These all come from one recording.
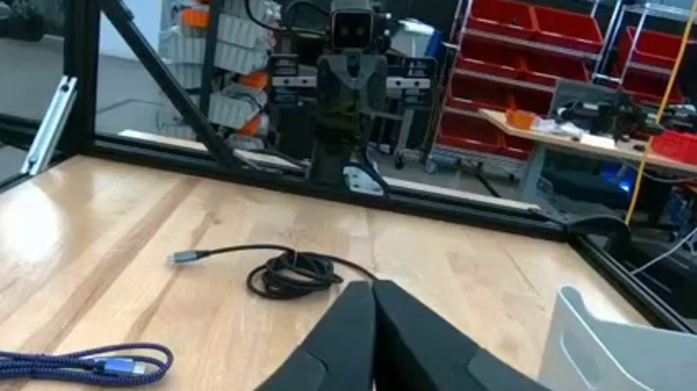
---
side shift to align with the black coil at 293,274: Left: 0.03 m.
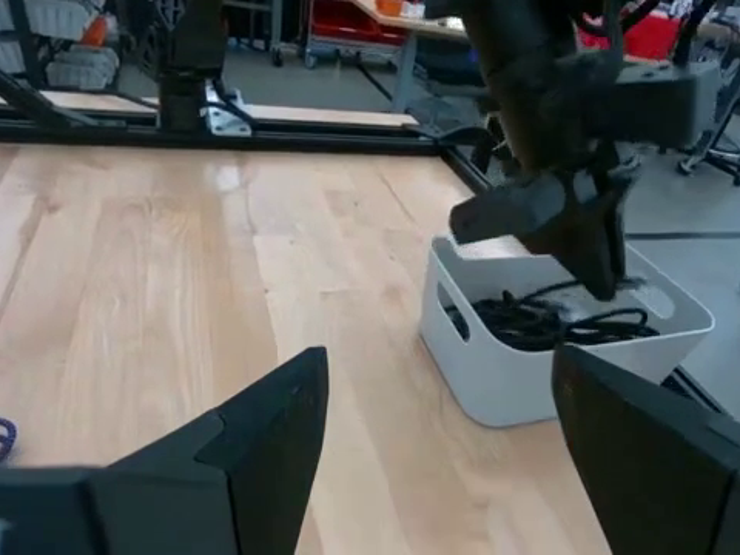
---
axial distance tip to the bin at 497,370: 0.18 m.
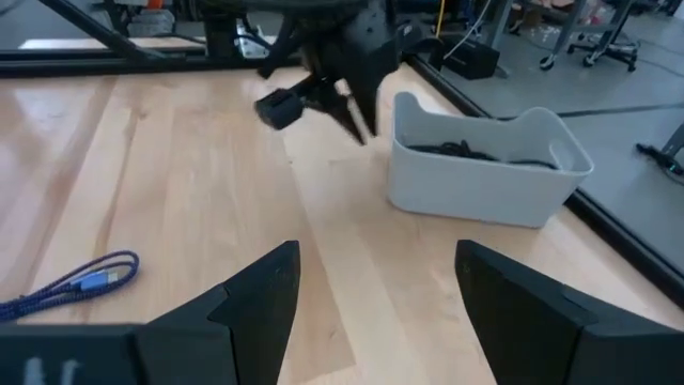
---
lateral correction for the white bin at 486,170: Right: 0.12 m.
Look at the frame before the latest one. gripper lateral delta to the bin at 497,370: Right: 0.06 m.
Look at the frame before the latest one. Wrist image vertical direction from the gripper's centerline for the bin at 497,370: Down.
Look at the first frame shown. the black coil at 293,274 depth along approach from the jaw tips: 0.36 m.
